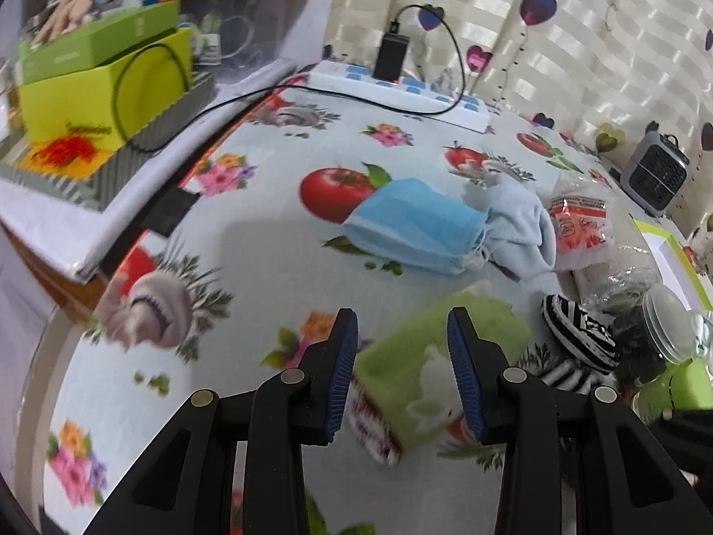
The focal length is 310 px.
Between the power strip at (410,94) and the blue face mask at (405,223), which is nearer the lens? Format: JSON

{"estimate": "blue face mask"}

